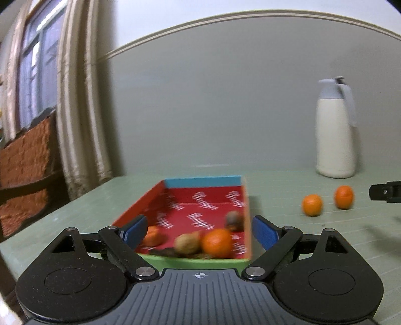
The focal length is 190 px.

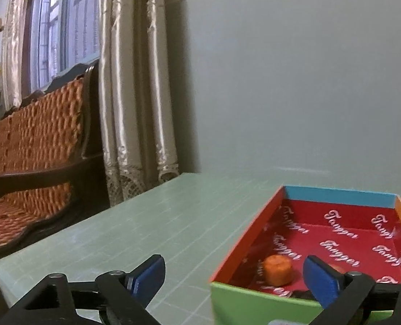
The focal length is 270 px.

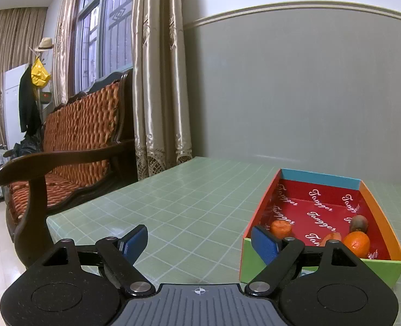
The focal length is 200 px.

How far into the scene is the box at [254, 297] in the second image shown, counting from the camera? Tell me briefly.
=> Its depth is about 0.156 m.
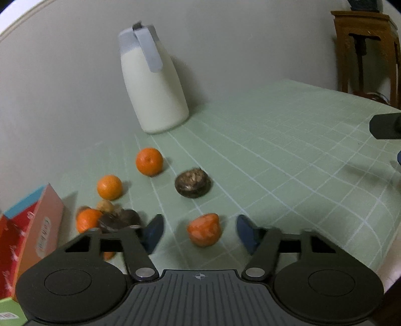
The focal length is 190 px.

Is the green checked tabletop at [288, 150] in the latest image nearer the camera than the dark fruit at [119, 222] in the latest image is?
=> no
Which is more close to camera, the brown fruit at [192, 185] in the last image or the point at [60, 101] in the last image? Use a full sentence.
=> The nearer one is the brown fruit at [192, 185] in the last image.
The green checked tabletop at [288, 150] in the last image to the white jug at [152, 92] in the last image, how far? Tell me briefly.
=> My estimate is 0.294 m.
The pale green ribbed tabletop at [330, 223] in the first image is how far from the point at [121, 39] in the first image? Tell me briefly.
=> 0.945 m or so.
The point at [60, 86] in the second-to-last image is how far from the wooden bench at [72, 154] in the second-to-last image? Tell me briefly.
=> Around 1.454 m, point to point.
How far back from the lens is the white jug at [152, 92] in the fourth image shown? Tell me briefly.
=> 0.370 m from the camera.
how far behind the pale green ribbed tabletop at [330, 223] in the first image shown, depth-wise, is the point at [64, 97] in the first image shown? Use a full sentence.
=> The point at [64, 97] in the first image shown is 0.328 m farther back.
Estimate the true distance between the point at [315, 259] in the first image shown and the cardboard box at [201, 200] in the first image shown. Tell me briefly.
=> 0.327 m
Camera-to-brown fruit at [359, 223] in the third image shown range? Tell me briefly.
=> 0.213 m from the camera.
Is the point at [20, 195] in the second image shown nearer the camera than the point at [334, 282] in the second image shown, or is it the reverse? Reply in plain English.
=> Should be the point at [334, 282] in the second image shown.
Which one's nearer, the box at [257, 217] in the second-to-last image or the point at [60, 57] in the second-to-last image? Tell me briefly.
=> The box at [257, 217] in the second-to-last image, I think.
